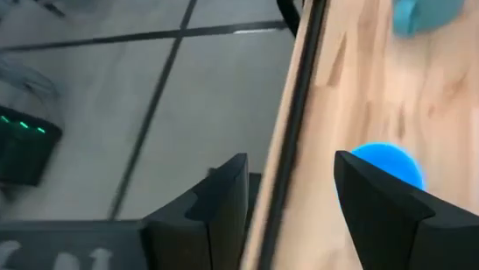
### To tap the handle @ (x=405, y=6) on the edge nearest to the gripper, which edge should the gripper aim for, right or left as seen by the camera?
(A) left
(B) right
(A) left

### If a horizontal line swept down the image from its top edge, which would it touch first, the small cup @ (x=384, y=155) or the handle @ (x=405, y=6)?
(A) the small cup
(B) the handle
(B) the handle

